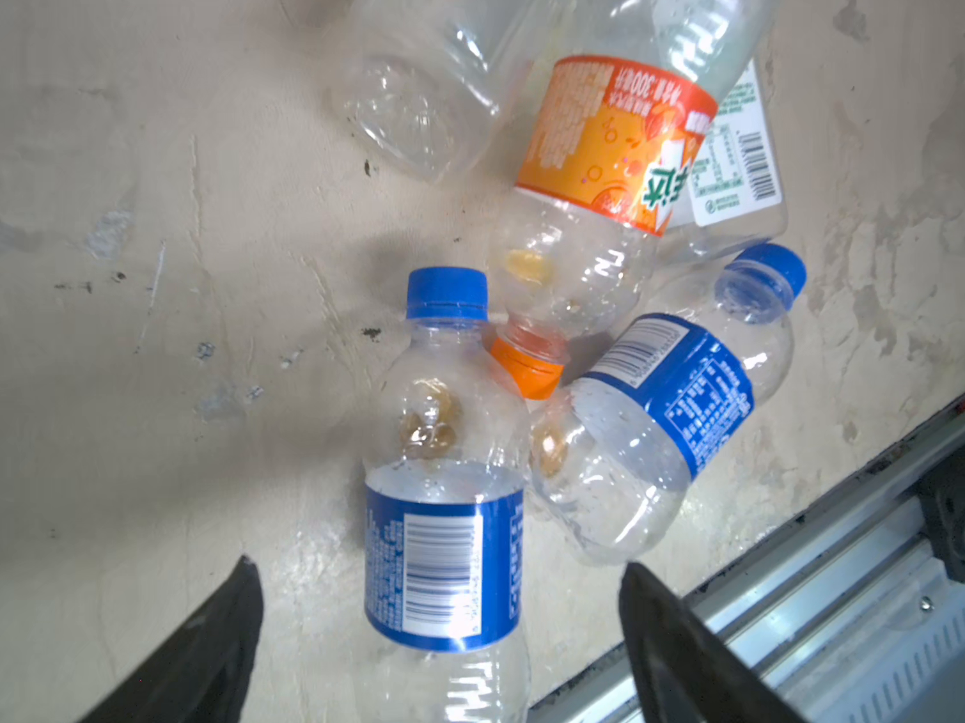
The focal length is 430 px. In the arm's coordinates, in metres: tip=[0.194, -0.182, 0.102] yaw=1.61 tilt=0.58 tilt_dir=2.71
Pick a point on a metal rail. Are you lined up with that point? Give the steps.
Metal rail: at (847, 564)
Spot straight below the gripper: (398, 517)
Offset right in the picture ≈ 0.296 m
Offset up in the picture ≈ -0.077 m
Picture right, in the arm's axes = (cos(yaw), sin(yaw)) = (cos(1.61), sin(1.61)) = (-0.039, 0.999)
Picture up, in the arm's axes = (-sin(yaw), cos(yaw)) = (-0.999, -0.039)
Move = offset right × picture right + offset up × picture up = 0.296 × (-0.039, 0.999) + (-0.077) × (-0.999, -0.039) = (0.065, 0.299) m
New position = tip + move = (0.194, -0.182) + (0.065, 0.299) = (0.259, 0.117) m
Length of the move = √(0.065² + 0.299²) = 0.306 m
Lined up (within 0.02 m)? 0.306 ≥ 0.02, so no
